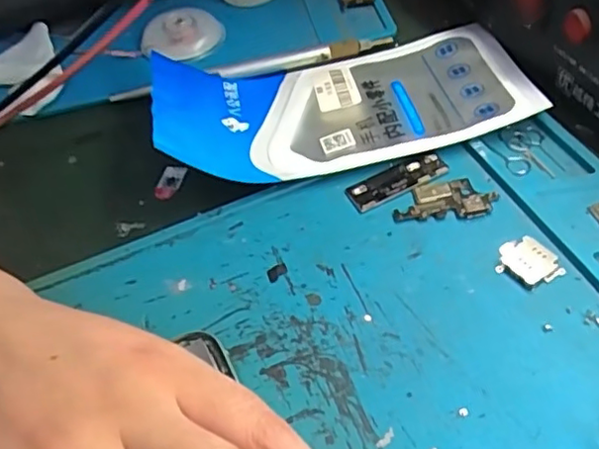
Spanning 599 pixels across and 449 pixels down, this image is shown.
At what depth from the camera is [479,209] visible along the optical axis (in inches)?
9.54

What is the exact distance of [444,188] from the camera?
25.3cm

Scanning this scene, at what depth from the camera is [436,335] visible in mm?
212

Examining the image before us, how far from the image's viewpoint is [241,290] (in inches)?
9.42

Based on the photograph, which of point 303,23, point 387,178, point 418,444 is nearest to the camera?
point 418,444

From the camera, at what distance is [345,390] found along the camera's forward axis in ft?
0.669

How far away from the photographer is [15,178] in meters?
0.313

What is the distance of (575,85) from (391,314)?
0.424 ft

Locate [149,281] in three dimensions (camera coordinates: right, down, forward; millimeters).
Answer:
(-59, 23, 251)

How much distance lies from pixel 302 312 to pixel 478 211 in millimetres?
81

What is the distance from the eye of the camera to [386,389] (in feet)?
0.658

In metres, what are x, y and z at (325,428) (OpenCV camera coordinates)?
(0.008, 0.066, 0.196)

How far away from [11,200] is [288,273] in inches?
5.75

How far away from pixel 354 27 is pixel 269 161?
11.5cm

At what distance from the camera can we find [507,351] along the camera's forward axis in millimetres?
203

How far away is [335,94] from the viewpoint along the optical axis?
0.301 metres

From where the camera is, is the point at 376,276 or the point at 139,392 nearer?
the point at 139,392

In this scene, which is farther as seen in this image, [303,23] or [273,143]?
[303,23]

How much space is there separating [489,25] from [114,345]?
0.778 feet

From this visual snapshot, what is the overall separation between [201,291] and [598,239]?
0.153 meters

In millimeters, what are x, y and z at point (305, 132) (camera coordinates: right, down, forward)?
(3, -41, 286)

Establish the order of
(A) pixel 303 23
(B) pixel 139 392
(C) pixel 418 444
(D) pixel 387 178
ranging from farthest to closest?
(A) pixel 303 23 > (D) pixel 387 178 > (C) pixel 418 444 > (B) pixel 139 392

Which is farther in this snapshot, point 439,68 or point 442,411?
point 439,68
